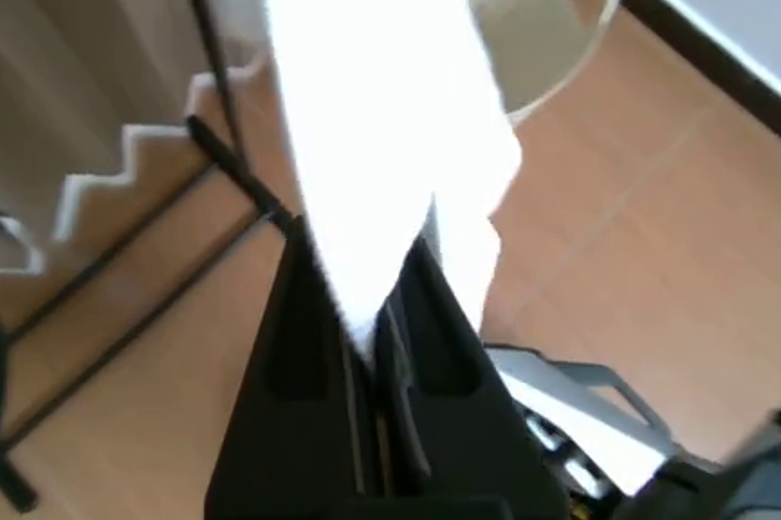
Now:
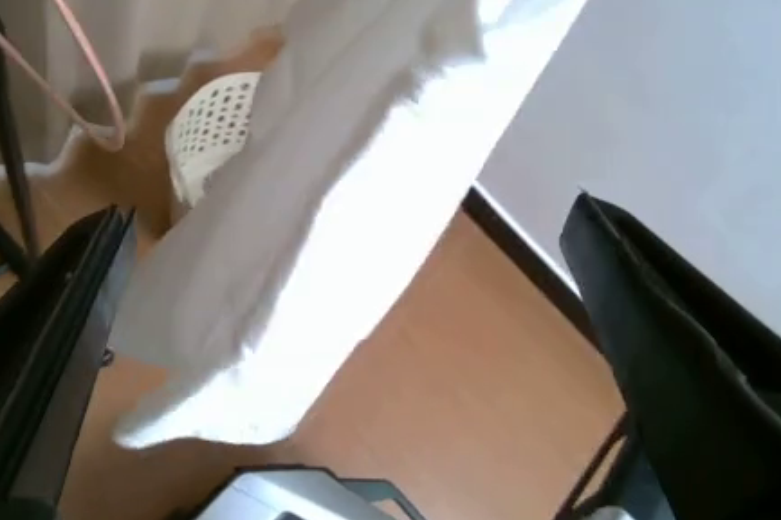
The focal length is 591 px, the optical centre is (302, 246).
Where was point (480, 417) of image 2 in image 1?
[722, 312]
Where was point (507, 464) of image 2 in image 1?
[757, 366]
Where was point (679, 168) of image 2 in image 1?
out of view
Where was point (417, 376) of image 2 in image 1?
[641, 265]
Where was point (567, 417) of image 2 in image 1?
out of view
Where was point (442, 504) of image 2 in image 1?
[671, 403]
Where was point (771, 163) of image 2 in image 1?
out of view
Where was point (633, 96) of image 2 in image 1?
out of view
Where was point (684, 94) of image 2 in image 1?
out of view
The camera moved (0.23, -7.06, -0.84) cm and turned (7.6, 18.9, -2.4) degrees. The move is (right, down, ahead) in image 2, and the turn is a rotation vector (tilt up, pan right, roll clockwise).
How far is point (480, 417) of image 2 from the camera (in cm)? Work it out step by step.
Match in image 1: (722, 312)
Lens distortion: small
Corrected for the turn = (722, 312) rotated by (-7.6, -18.9, 2.4) degrees = (479, 389)
Disparity in y = 389 - 417 = -28 px
Pixels from centre = 389 - 246 = 143 px
Depth = (focal length * move down - pixels from centre * move ahead) / disparity = (591 * (-7.06) - 143 * (-0.84)) / (-28) = (-4172.46 - (-120.12)) / (-28) = -4052.34 / (-28) = 144.7 cm
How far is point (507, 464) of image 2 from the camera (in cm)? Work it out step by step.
Match in image 1: (757, 366)
Lens distortion: too large to triangulate
Depth ≈ 140.5 cm
